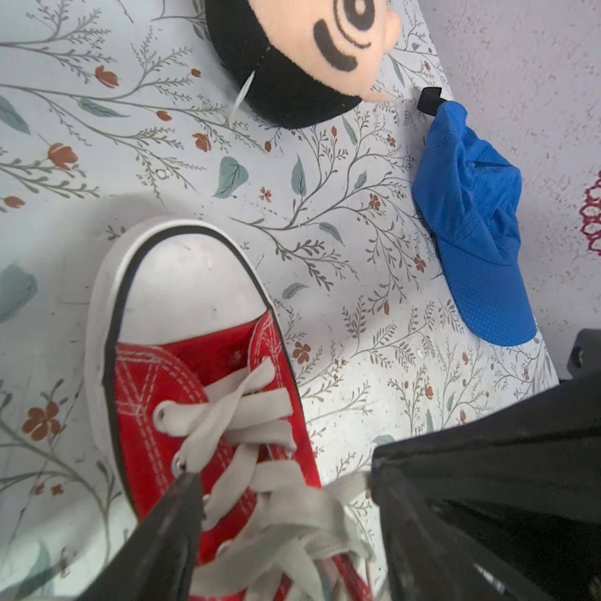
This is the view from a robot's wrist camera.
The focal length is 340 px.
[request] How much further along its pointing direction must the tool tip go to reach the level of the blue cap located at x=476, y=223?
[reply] 0.277 m
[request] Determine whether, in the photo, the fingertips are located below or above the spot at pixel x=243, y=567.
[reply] above
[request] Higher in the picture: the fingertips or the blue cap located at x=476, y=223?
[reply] the blue cap located at x=476, y=223
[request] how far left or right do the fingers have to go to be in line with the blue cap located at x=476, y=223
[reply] right 0.183 m
